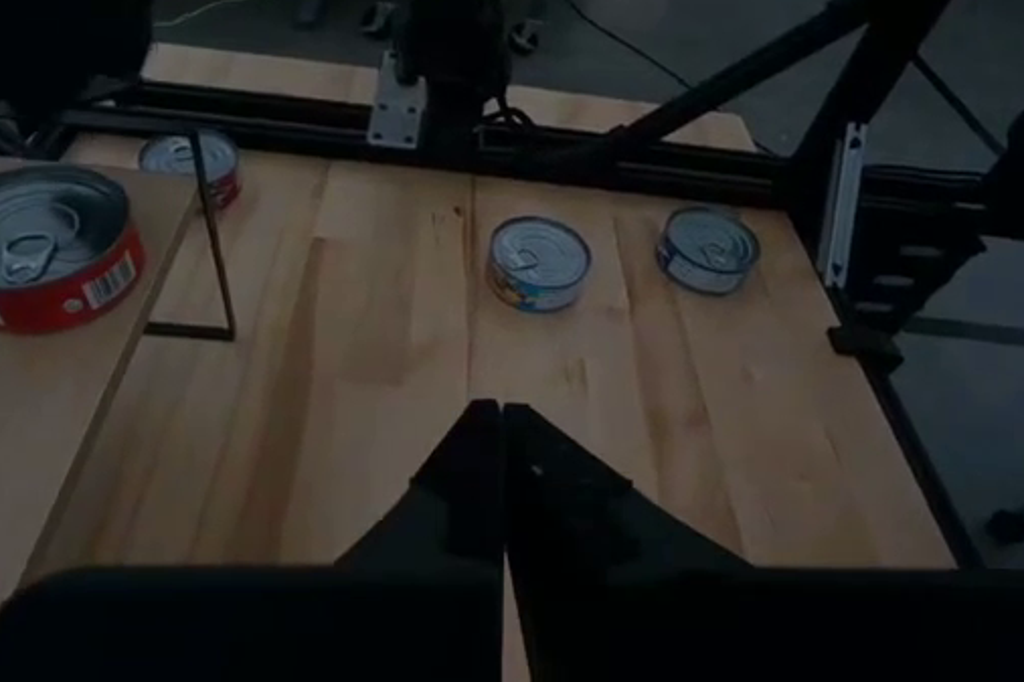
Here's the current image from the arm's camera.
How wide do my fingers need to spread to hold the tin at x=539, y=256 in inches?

Approximately 3.4 inches

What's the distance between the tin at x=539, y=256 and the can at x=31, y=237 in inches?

Approximately 14.4 inches

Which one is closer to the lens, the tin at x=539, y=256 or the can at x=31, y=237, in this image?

The can

